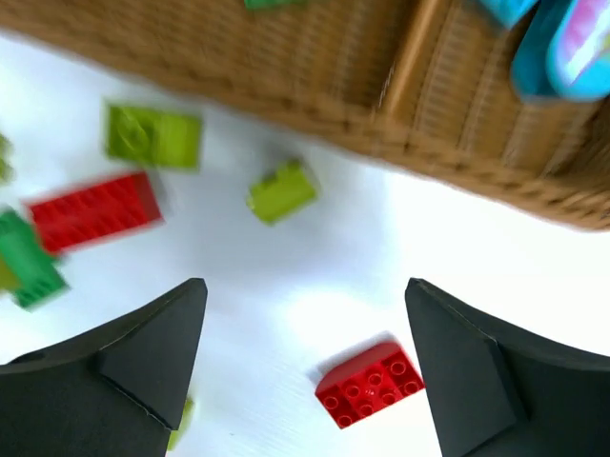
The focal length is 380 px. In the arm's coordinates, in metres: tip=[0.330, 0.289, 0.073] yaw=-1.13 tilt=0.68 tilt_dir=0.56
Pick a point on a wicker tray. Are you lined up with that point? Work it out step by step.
Wicker tray: pixel (398, 81)
Where the gripper would land if it went straight down: (319, 242)
Gap right in the picture ≈ 0.037 m
Gap up in the picture ≈ 0.081 m
Picture right, in the arm's axes = (cos(yaw), sin(yaw)) = (cos(-1.13), sin(-1.13)) = (0.427, -0.904)
Picture up, in the arm's axes = (-sin(yaw), cos(yaw)) = (0.904, 0.427)
Move = gap right * picture right + gap up * picture up = 0.037 * (0.427, -0.904) + 0.081 * (0.904, 0.427) = (0.089, 0.001) m
Target = tip + move = (0.330, 0.289) + (0.089, 0.001) = (0.419, 0.290) m
Distance to move = sqrt(0.089^2 + 0.001^2) = 0.089 m
Lined up (within 0.02 m)? 0.089 >= 0.02, so no
